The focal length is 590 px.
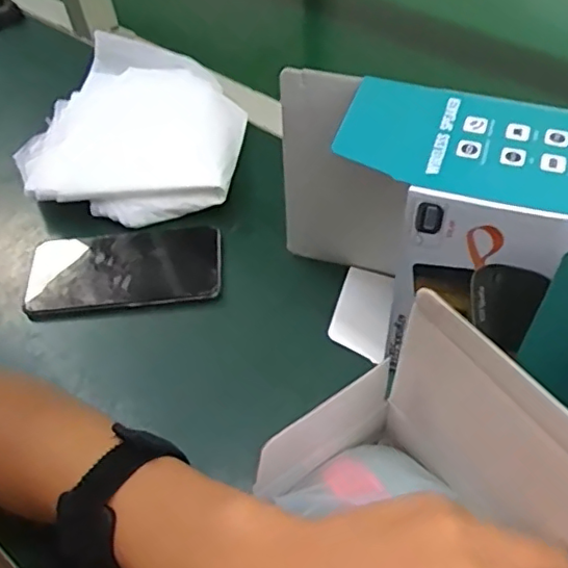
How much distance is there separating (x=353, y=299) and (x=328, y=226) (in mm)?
60

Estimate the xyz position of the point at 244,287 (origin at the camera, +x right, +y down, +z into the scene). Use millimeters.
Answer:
(-31, 3, 475)

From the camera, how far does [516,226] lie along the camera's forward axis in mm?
284

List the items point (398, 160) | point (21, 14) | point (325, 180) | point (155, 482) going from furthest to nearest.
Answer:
point (21, 14)
point (325, 180)
point (398, 160)
point (155, 482)

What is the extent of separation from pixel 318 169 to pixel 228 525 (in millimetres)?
256

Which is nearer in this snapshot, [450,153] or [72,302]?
[450,153]

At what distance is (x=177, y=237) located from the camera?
508mm

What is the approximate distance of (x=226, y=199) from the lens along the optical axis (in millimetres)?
516

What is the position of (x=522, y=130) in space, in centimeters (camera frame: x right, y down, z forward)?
(12.5, -8.0, 31.0)

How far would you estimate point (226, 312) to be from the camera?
46.4cm

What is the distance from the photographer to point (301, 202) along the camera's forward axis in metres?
0.443

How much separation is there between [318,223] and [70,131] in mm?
275

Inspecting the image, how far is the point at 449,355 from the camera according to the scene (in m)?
0.224

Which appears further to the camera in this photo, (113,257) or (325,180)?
(113,257)

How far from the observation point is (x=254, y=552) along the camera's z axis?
0.734 ft

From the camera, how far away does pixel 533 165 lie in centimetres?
29.4

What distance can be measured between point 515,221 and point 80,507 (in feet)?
0.795

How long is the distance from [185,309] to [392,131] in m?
0.229

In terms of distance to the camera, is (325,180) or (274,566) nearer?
(274,566)

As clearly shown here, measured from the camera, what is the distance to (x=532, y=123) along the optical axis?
1.023ft

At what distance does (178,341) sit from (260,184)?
7.00 inches

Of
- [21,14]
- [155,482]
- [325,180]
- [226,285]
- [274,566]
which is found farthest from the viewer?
[21,14]

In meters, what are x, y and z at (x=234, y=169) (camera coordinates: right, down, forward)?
(-0.045, -0.105, 0.542)
